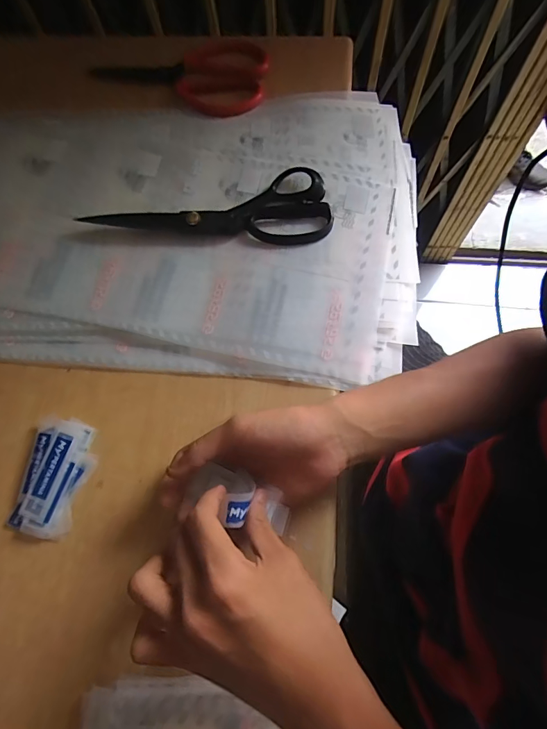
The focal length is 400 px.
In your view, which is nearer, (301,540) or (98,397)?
(301,540)

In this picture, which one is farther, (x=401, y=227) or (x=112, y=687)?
(x=401, y=227)

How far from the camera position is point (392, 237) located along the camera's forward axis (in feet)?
1.287

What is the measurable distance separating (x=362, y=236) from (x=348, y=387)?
15.1 cm

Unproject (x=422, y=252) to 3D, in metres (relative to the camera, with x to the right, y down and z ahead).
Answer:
(0.449, -0.338, 1.198)

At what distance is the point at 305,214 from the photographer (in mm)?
388

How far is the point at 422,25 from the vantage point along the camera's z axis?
680mm

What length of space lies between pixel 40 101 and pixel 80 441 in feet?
1.299

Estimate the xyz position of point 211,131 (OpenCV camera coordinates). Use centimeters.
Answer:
(-6.6, -24.8, 42.3)

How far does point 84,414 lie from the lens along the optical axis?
1.135ft

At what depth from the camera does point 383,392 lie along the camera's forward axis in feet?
1.000

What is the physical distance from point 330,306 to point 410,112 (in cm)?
71.5

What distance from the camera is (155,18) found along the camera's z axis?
602mm

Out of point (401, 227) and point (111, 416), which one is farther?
point (401, 227)

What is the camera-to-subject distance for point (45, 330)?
37.0 centimetres

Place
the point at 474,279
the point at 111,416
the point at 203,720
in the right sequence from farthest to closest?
the point at 474,279 > the point at 111,416 > the point at 203,720

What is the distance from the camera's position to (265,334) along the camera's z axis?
35.5 cm

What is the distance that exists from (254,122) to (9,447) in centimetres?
39.8

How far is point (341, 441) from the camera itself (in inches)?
10.85

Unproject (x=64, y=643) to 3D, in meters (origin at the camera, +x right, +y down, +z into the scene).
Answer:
(-0.154, 0.206, 0.294)

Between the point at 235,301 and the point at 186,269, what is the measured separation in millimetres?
60

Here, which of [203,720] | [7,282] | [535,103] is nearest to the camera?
[203,720]

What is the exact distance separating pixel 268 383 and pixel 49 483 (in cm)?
19.7
